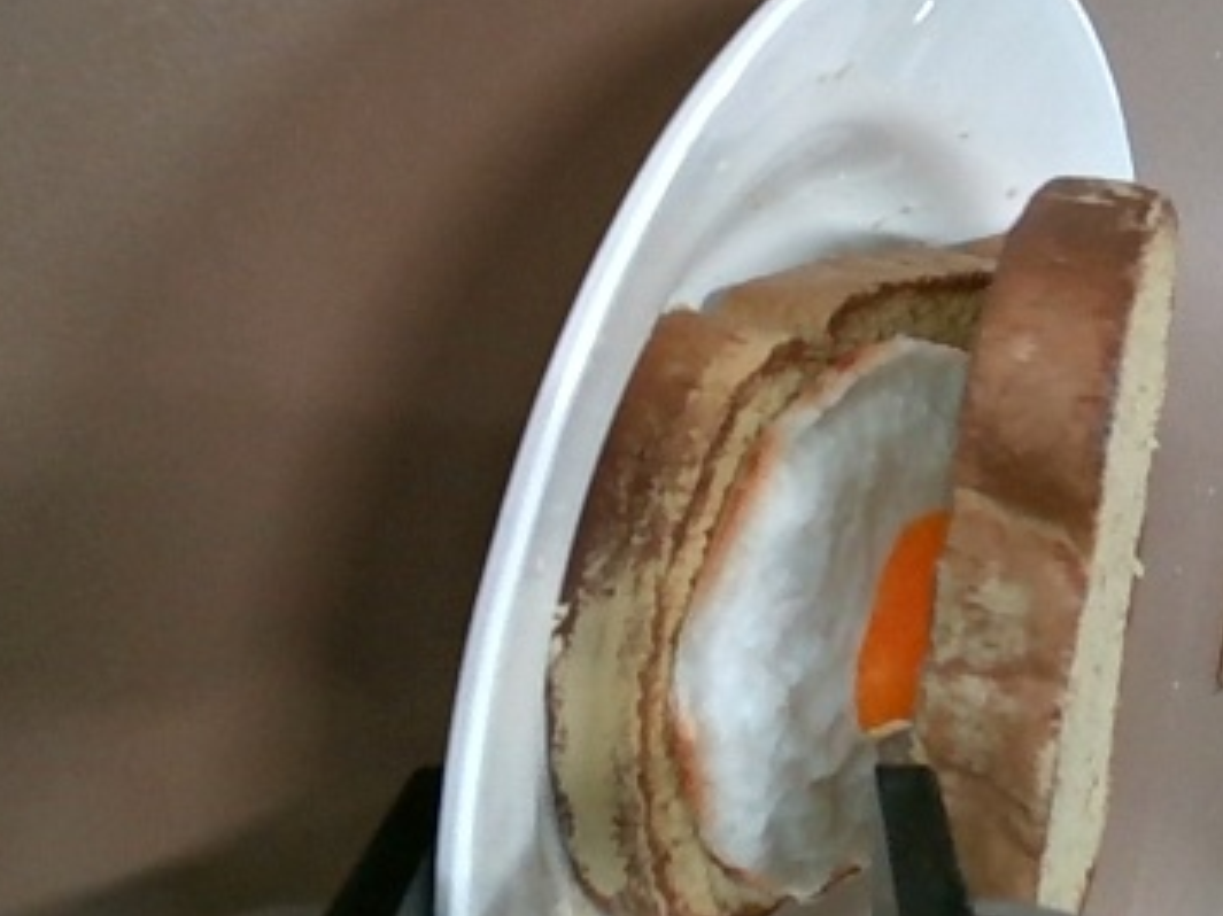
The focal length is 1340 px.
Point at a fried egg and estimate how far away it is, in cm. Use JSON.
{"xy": [842, 487], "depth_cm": 16.9}
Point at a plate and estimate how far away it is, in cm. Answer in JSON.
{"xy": [921, 77], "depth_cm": 20.9}
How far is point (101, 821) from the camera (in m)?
0.133
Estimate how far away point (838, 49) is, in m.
0.181
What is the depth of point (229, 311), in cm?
13.7
